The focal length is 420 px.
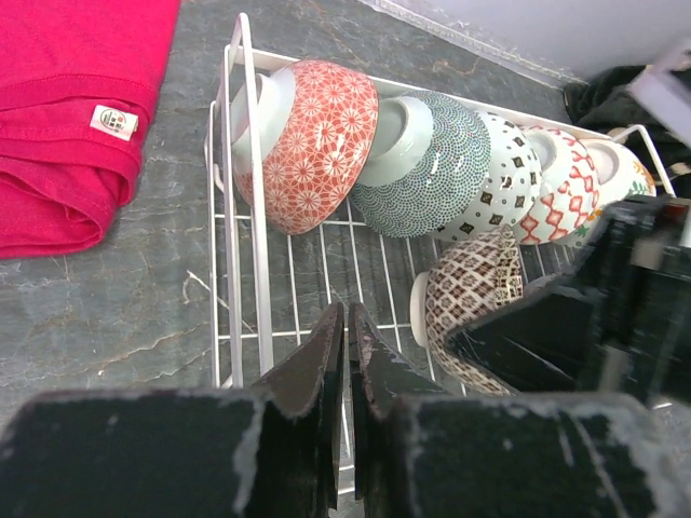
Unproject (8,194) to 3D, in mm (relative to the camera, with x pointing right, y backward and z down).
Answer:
(-214, -259, -39)

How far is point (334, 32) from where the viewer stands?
0.463 m

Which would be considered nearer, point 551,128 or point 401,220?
point 401,220

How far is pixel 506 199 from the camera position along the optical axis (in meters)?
0.311

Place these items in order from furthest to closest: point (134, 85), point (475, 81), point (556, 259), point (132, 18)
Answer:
point (475, 81) > point (556, 259) > point (132, 18) > point (134, 85)

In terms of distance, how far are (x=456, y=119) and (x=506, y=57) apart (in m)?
0.392

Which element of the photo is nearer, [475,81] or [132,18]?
[132,18]

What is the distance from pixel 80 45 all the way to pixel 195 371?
259 millimetres

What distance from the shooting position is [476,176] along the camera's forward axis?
0.287 meters

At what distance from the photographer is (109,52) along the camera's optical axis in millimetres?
320

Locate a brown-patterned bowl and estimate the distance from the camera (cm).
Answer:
(475,297), 25.6 cm

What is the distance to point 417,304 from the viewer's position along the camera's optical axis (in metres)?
0.315

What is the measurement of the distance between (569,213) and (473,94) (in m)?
0.259

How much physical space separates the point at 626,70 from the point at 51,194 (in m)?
0.721

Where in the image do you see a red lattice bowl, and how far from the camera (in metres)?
(308, 146), 0.227 metres

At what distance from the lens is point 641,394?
0.492 ft

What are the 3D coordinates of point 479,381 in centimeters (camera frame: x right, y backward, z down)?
(7.9, -25.9, 7.6)

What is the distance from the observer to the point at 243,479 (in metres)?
0.035

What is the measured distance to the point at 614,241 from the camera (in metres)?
0.157
